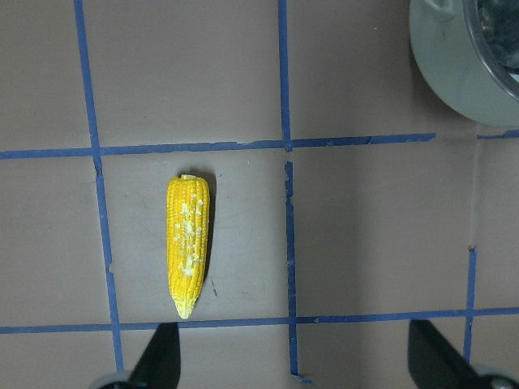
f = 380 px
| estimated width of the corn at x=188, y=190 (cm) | 4.7 |
